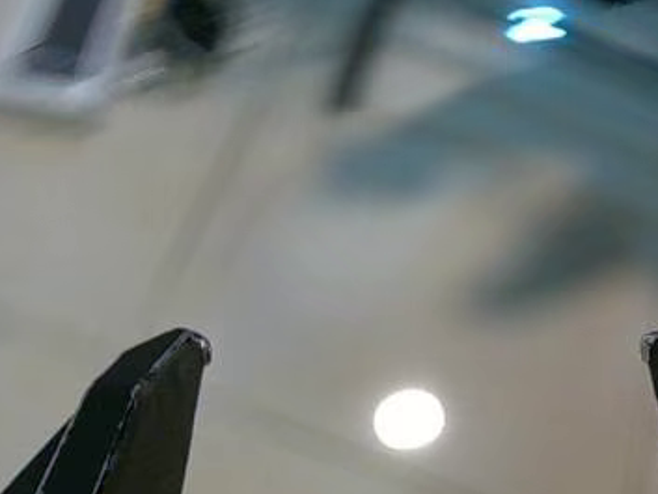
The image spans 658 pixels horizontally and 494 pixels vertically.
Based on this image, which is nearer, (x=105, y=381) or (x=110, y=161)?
(x=105, y=381)

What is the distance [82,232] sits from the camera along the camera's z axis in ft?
2.735

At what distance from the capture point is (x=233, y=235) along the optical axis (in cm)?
83.9

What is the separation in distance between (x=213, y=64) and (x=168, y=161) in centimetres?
14.2

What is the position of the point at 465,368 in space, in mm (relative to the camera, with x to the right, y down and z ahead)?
(147, 131, 805)

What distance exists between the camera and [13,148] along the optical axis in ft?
2.836

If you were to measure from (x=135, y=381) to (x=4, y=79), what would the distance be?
86.3 centimetres

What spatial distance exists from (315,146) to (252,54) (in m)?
0.154

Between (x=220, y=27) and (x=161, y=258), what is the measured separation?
296 mm

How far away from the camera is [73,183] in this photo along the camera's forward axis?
85.3cm

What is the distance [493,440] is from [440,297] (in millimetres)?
164

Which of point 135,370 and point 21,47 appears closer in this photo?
point 135,370

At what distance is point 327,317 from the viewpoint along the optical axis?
811 millimetres

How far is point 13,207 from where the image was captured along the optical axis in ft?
2.772

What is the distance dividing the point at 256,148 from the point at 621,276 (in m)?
0.451

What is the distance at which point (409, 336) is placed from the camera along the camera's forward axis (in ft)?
2.665

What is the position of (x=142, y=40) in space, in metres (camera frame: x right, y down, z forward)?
(-0.217, -0.242, 0.901)

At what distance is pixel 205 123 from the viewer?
0.895m

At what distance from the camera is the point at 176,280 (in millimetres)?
816

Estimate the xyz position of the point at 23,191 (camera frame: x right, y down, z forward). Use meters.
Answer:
(-0.334, -0.061, 0.851)

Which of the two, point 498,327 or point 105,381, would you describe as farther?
point 498,327
